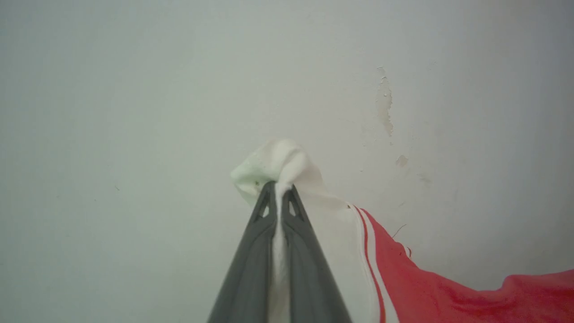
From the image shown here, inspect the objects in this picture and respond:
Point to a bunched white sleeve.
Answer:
(287, 164)

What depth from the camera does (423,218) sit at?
0.305 metres

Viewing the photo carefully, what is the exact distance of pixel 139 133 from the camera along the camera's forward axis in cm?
26.4

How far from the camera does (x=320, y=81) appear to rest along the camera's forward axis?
30.5 cm

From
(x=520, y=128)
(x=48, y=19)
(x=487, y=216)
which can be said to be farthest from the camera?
(x=520, y=128)

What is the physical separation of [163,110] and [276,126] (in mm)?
137

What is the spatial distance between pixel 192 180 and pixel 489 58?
0.500 meters

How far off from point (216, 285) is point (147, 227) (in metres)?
0.120

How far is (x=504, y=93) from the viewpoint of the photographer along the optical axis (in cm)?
36.7

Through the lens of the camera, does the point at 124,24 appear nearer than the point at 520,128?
Yes

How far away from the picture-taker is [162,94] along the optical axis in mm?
266

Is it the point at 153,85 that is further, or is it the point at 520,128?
the point at 520,128

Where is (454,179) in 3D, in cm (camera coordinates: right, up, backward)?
(27.3, -3.7, -34.7)

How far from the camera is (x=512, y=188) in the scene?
35.1 centimetres

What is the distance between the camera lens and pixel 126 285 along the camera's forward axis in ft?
0.954

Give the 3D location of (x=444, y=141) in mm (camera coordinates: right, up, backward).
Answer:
(271, 26, -369)

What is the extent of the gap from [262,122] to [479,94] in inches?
14.50

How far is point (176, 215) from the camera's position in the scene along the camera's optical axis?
0.282 m
